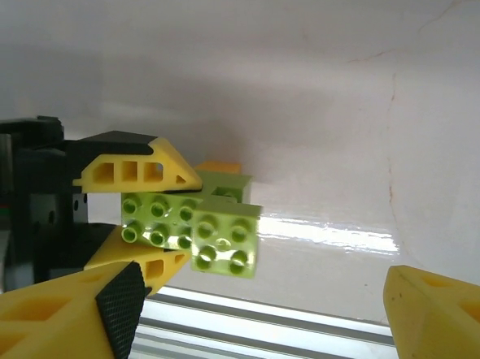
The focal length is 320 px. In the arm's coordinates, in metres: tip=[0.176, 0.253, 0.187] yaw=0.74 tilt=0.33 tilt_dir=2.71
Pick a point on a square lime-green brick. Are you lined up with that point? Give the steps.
Square lime-green brick: at (224, 244)
Where the gripper would land: (290, 169)
Gap right in the image ~ -0.025 m
Gap up in the image ~ -0.014 m
Image right, in the arm's axes = (cos(yaw), sin(yaw)) = (cos(0.74), sin(0.74)) = (0.738, 0.674)
Image up, in the arm's axes = (-sin(yaw), cos(yaw)) = (-0.674, 0.738)
Move = gap right * image right + gap up * image up = -0.025 * (0.738, 0.674) + (-0.014) * (-0.674, 0.738) = (-0.009, -0.027) m
New position = tip + move = (0.176, 0.253) + (-0.009, -0.027) = (0.167, 0.226) m
Distance to move = sqrt((-0.009)**2 + (-0.027)**2) = 0.028 m
Lined up (within 0.02 m)? 0.028 >= 0.02, so no
